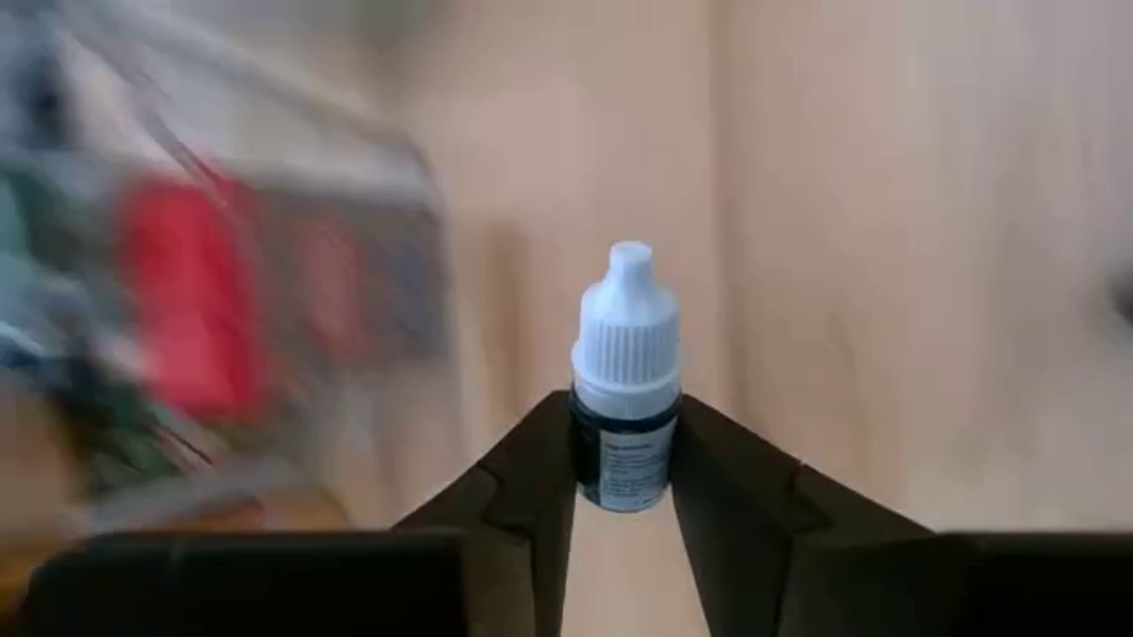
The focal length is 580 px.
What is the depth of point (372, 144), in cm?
22.8
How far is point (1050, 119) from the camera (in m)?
0.135
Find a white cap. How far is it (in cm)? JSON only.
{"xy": [627, 345], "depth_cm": 8.4}
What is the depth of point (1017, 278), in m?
0.140
